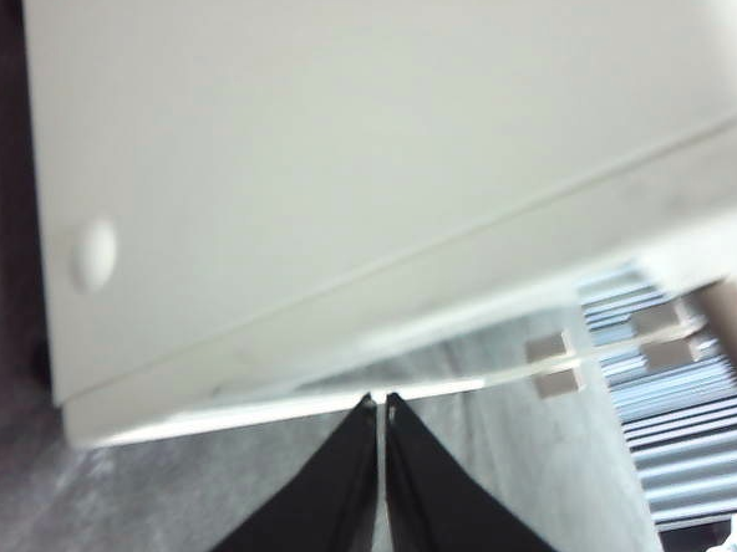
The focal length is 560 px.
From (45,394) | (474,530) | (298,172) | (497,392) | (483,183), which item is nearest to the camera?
(474,530)

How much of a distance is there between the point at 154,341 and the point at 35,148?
3.35 inches

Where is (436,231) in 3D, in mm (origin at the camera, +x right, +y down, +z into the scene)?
(12, -8, 98)

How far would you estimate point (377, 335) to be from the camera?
0.105 metres

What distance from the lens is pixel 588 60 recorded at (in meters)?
0.087

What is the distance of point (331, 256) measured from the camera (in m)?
0.110

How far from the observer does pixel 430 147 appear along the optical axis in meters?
0.100

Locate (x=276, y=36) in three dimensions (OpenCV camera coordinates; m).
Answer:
(-0.020, -0.052, 0.125)

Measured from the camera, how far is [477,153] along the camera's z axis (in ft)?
0.312

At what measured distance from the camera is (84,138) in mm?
162

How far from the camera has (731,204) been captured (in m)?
0.079

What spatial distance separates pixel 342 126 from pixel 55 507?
15.0 centimetres

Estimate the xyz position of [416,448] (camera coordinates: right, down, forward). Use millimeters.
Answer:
(8, 28, 92)

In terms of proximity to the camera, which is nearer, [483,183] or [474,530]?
[474,530]

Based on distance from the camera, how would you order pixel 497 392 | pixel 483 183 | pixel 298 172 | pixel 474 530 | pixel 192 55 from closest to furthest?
pixel 474 530 < pixel 483 183 < pixel 298 172 < pixel 192 55 < pixel 497 392

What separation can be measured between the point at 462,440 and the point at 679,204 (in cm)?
37.0

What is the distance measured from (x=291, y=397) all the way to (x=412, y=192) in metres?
0.129

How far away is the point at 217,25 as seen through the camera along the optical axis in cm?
13.6

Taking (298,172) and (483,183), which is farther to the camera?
(298,172)

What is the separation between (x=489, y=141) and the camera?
9.4cm

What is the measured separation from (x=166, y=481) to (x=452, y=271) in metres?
0.163

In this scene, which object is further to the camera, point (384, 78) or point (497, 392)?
point (497, 392)

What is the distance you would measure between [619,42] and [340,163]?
0.052 m
